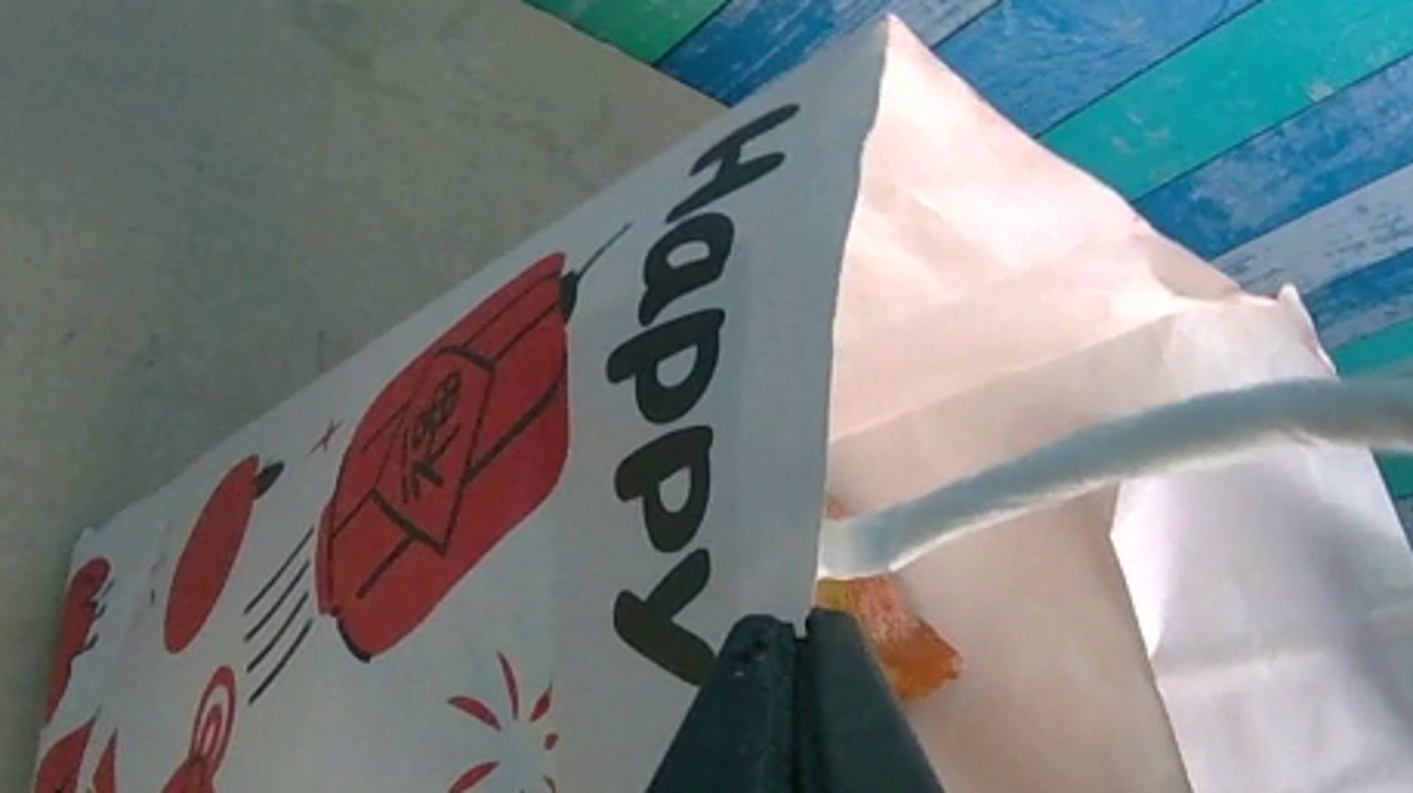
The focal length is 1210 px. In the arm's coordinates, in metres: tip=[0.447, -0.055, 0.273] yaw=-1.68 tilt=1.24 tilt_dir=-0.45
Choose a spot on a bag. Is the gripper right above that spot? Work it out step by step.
Bag: pixel (371, 680)
Going straight down, the gripper lands at: (489, 776)
Offset right in the image ≈ -0.001 m
Offset up in the image ≈ 0.016 m
Image right, in the arm's axes = (cos(yaw), sin(yaw)) = (cos(-1.68), sin(-1.68)) = (-0.109, -0.994)
Image up, in the arm's axes = (-sin(yaw), cos(yaw)) = (0.994, -0.109)
Move = offset right × image right + offset up × image up = -0.001 × (-0.109, -0.994) + 0.016 × (0.994, -0.109) = (0.016, -0.001) m
Target = tip + move = (0.447, -0.055) + (0.016, -0.001) = (0.463, -0.056) m
Distance to move = √(0.016² + (-0.001)²) = 0.016 m
Lined up (within 0.02 m)? 0.016 < 0.02, so yes
